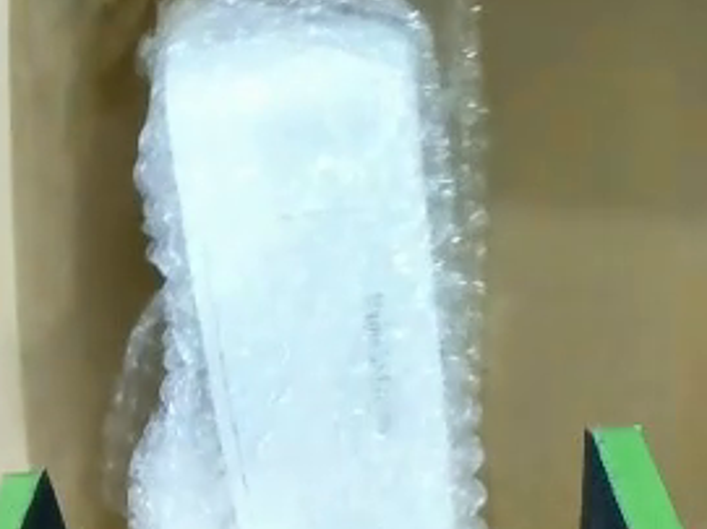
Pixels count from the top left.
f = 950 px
**Could you tell me how far apart point column 118, row 19 and point column 144, row 3 really are? I need it in millimeters. Roughly is fine. Digits only.**
13

**Is point column 144, row 3 at less than 500 millimeters from the camera?**
yes

**What's the camera's distance to point column 210, row 386? I need it in millimeters. Roughly is fine. Digits only.**
188

**Tell me the distance from the viewpoint to point column 118, row 19. I need it in millimeters. Roughly is fine. Digits only.**
213

